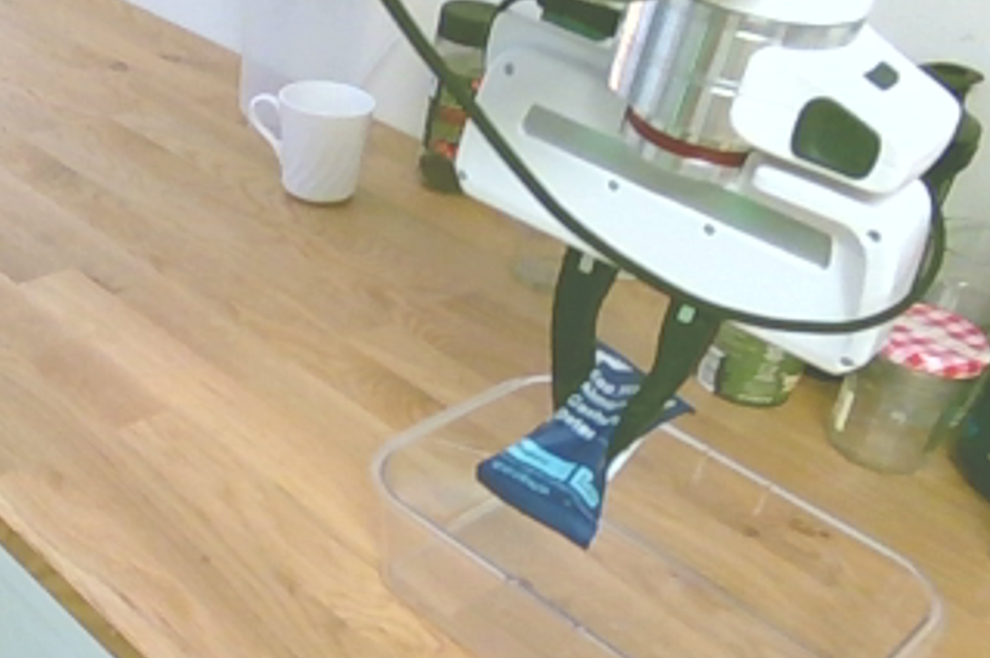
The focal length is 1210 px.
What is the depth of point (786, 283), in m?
0.476
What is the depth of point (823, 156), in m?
0.431
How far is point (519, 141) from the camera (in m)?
0.524
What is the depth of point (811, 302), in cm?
47.3
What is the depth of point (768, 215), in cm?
47.1
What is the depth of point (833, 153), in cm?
42.9
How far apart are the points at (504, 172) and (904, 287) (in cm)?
17.3
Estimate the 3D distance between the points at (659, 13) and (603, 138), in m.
0.069
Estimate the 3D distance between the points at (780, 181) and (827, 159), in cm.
2.1
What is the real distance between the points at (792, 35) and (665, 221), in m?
0.093
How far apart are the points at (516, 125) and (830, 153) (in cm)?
13.9
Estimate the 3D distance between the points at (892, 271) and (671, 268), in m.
0.089
